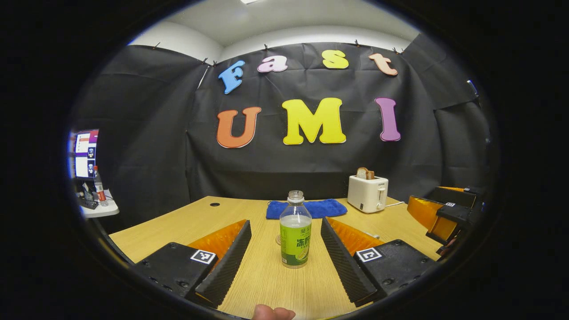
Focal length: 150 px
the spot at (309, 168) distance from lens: 708 millimetres
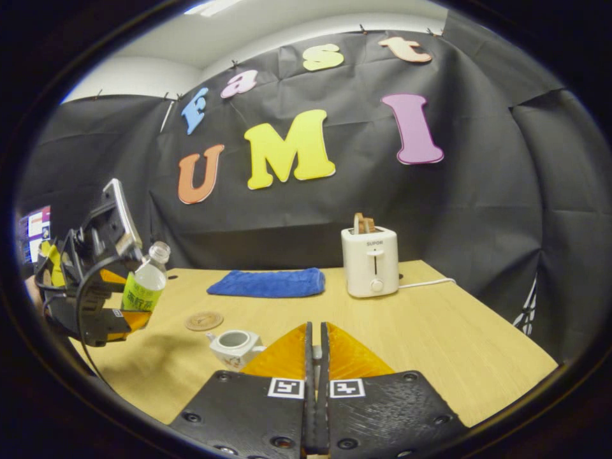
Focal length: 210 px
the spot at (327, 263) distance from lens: 714 millimetres
